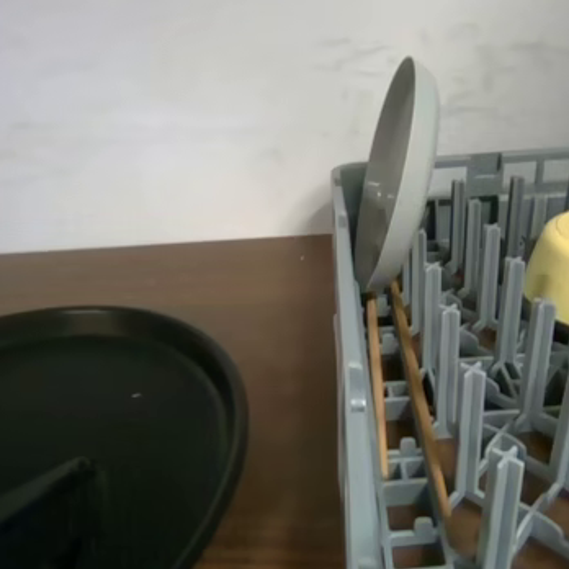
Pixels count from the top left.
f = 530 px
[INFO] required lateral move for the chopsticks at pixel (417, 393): right
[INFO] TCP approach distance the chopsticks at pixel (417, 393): 20.8 centimetres
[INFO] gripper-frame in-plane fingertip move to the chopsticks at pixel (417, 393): right 3.8 centimetres / down 12.6 centimetres
